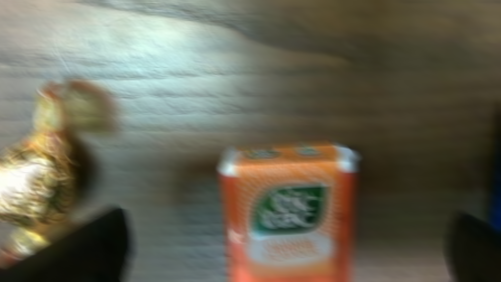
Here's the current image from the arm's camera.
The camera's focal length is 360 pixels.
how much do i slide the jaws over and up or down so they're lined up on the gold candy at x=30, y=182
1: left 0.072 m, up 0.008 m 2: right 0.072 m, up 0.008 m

1: left 0.072 m, up 0.008 m

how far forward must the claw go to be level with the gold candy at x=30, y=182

0.006 m

